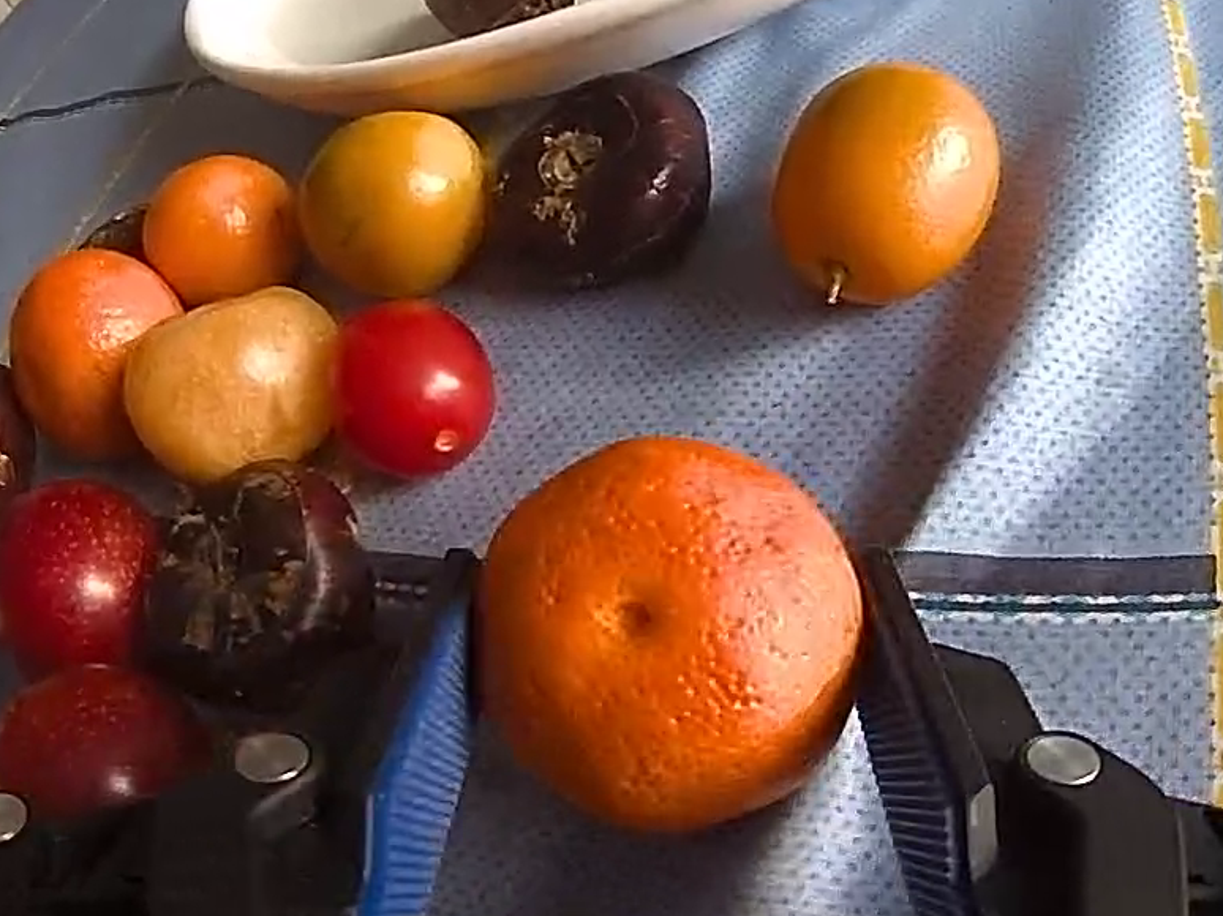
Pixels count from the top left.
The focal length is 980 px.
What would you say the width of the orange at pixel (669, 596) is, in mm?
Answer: 42
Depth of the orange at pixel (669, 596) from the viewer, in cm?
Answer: 9.8
